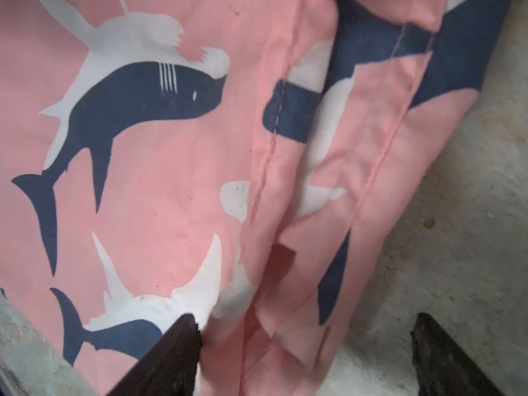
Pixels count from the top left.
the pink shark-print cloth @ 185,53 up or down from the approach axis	up
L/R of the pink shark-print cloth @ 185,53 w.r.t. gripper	left
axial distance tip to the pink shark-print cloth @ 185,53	0.063 m
